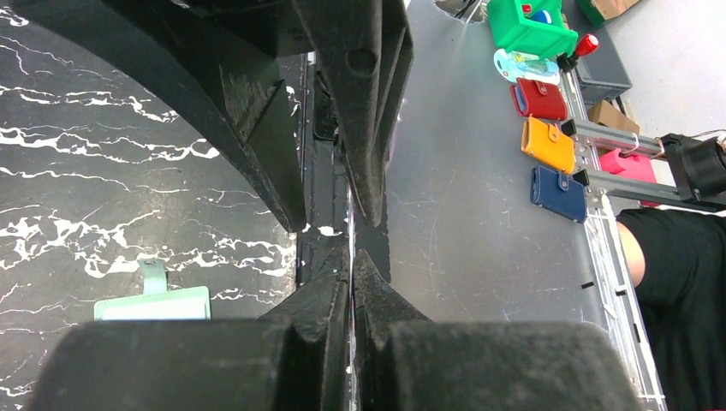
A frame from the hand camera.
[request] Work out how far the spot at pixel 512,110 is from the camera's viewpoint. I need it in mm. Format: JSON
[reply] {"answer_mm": 685}
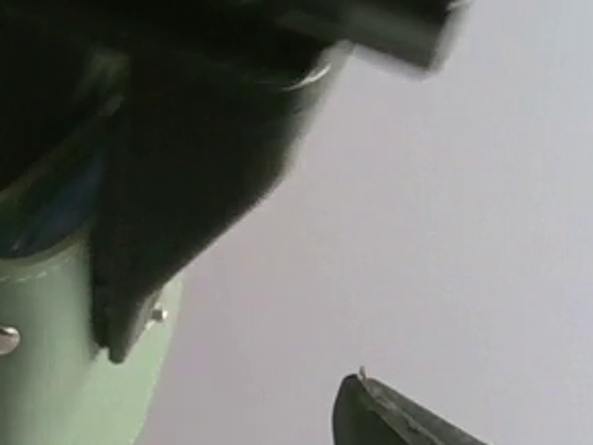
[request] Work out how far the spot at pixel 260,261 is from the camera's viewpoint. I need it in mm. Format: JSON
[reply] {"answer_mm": 716}
